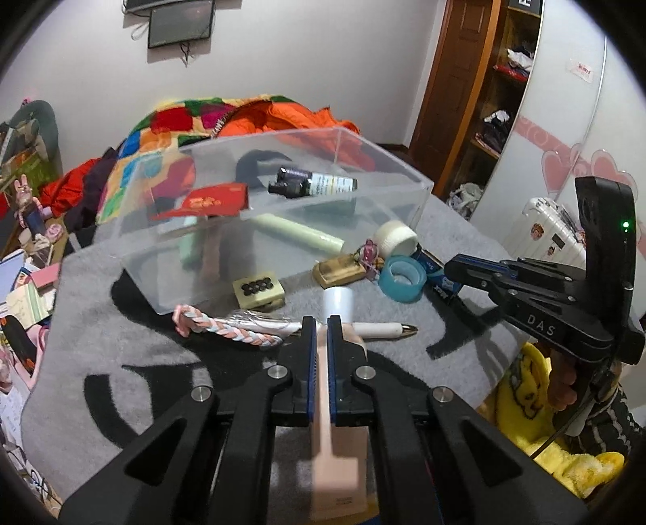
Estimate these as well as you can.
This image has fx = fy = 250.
<question>Can you estimate how wide the tape roll near [402, 290] actually is, in meters? No need to be exact. Format: JSON</question>
<answer>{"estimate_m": 0.04}</answer>
<question>Depth of the tape roll near [402, 290] from the viewer, in meters? No need to be exact. Format: JSON</question>
<answer>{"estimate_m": 0.19}</answer>
